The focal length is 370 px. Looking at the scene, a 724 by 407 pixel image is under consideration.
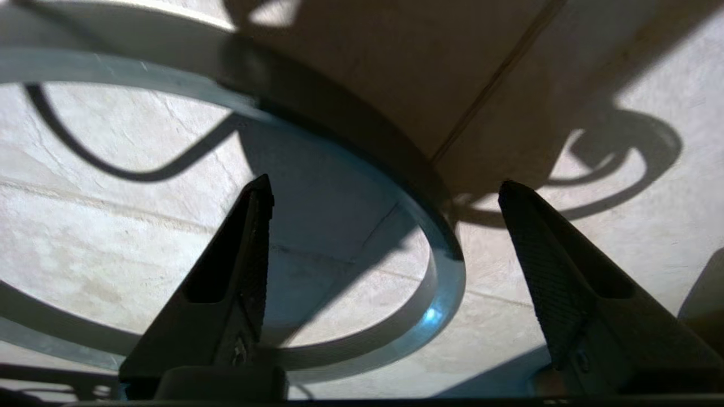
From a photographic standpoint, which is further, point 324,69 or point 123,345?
point 123,345

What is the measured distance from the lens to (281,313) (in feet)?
0.67

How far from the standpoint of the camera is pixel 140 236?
0.17m

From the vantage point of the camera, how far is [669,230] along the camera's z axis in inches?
6.77

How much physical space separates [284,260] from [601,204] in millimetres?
145

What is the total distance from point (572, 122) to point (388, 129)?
68mm

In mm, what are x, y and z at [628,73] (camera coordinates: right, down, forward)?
(87, -43, 118)

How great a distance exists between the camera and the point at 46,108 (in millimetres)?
122

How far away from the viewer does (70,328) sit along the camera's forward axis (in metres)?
0.22

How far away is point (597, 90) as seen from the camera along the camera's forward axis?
121 mm

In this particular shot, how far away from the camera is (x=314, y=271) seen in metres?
0.17

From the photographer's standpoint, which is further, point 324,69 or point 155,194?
point 155,194

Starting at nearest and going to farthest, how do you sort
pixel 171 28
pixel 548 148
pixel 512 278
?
pixel 171 28
pixel 548 148
pixel 512 278

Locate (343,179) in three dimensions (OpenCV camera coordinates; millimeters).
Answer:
(-8, -9, 135)

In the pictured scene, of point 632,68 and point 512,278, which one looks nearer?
point 632,68

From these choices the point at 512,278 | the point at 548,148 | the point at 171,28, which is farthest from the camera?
the point at 512,278

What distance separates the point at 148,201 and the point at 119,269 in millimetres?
64

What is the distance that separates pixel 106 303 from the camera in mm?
212

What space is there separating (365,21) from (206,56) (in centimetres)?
4.5

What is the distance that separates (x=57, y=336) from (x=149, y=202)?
0.443 feet

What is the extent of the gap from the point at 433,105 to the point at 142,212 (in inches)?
5.20

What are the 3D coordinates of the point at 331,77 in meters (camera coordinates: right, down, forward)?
(-0.010, -0.039, 0.113)

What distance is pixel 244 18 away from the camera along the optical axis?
0.10 m
